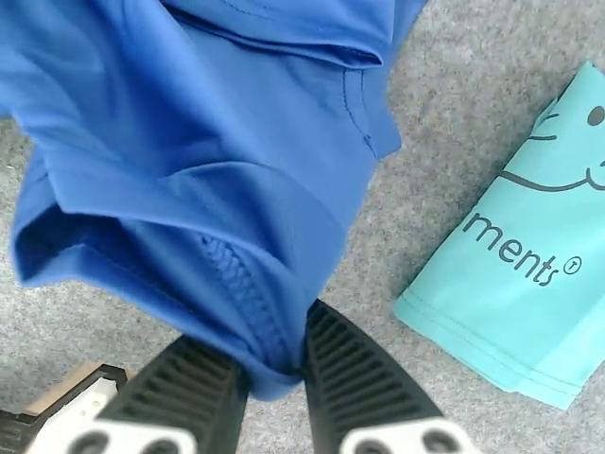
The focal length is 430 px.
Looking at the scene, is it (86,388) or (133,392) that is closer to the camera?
(133,392)

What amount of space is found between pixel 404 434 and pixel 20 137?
0.237m

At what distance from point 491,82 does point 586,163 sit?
0.218 feet

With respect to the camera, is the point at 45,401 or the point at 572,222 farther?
the point at 45,401

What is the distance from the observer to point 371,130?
0.686 ft

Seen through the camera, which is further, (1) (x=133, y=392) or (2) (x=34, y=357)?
(2) (x=34, y=357)

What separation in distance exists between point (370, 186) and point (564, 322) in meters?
0.139

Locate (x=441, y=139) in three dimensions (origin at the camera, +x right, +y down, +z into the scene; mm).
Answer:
(73, -50, 241)

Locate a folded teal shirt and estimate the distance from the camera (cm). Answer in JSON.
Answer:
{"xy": [520, 256], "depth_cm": 23.8}

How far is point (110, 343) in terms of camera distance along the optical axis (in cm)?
25.7

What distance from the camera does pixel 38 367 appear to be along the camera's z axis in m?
0.258

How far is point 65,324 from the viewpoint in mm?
252

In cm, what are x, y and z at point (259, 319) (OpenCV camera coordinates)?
(-1.4, 2.4, 11.0)

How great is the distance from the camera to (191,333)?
0.103 meters

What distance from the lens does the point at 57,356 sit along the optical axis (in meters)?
0.257

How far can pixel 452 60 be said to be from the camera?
0.229 m

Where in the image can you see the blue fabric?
(190, 142)

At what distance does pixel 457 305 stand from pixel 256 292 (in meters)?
0.165

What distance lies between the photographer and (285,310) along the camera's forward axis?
0.373 feet
